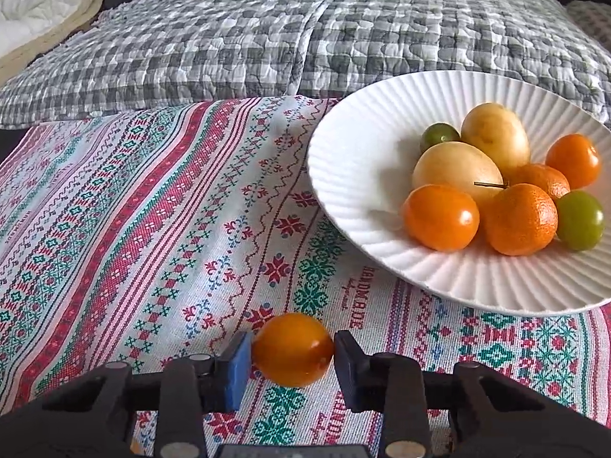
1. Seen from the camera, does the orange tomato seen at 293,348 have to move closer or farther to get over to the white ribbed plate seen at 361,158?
farther
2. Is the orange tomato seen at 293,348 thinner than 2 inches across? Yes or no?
yes
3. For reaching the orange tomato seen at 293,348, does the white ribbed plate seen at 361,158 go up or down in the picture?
down
